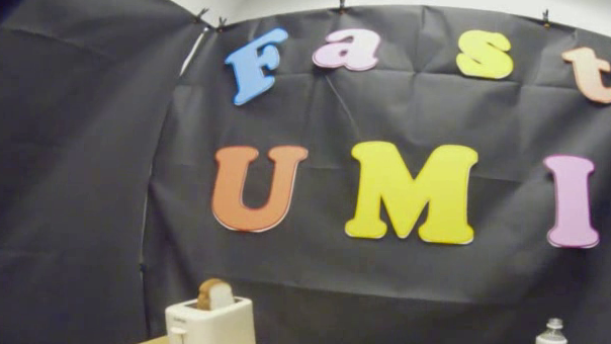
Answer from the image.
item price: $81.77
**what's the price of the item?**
the item costs $81.77.

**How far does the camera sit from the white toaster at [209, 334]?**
Estimated at 55.2 centimeters.

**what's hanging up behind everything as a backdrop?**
a black sheet or curtain

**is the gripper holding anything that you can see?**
no, nothing in view

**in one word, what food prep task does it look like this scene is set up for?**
toasting

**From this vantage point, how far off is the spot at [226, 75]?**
122.9 centimeters.

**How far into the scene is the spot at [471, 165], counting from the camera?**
Estimated at 85.5 centimeters.

